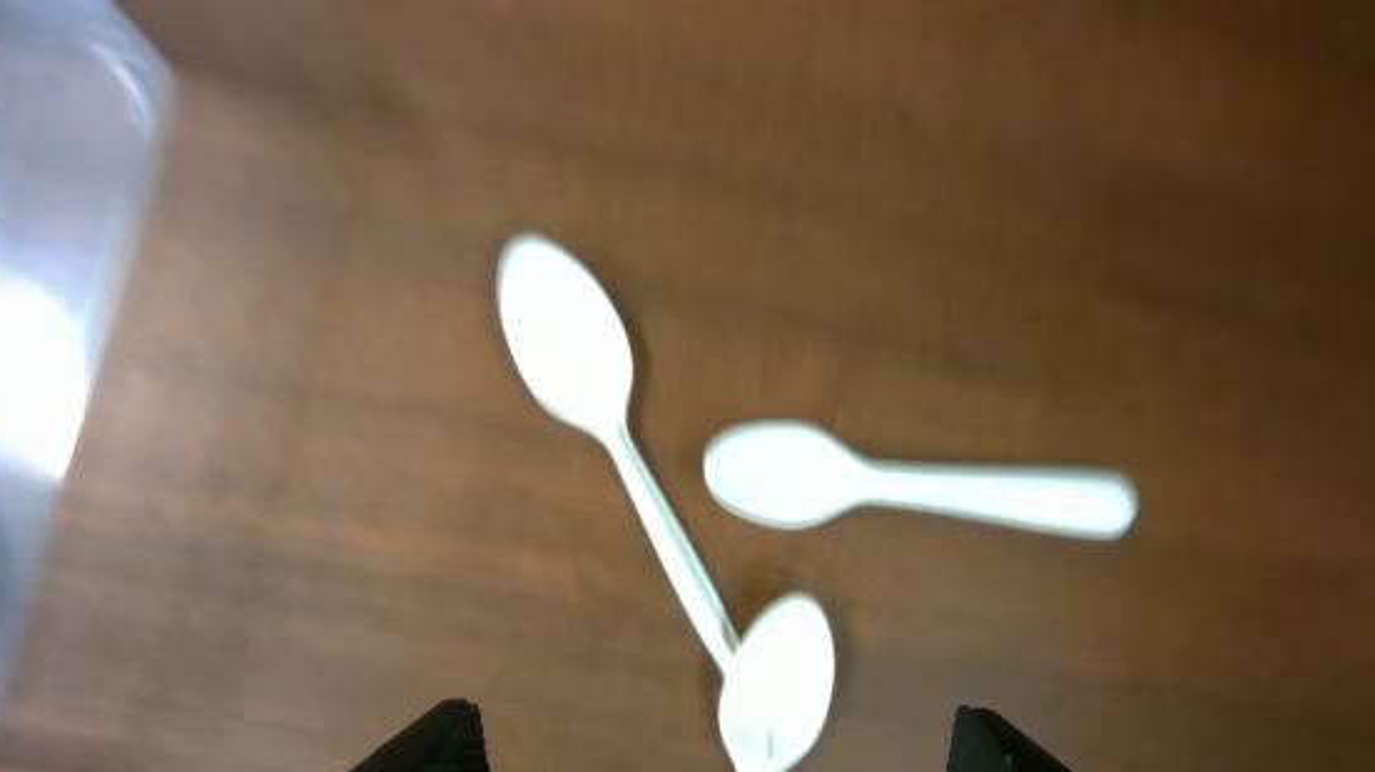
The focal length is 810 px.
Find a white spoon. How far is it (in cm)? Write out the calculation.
Location: (785, 474)
Edge pixels: (705, 471), (1131, 487)
Apparent size = sqrt((1131 - 705)^2 + (487 - 471)^2) = 426 px
Real size ≈ 16.0 cm
Distance = focal length * real size / apparent size = 810 * 16.0 / 426 = 30.4 cm
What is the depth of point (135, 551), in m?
0.261
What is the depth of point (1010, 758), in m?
0.077
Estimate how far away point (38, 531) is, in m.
0.258
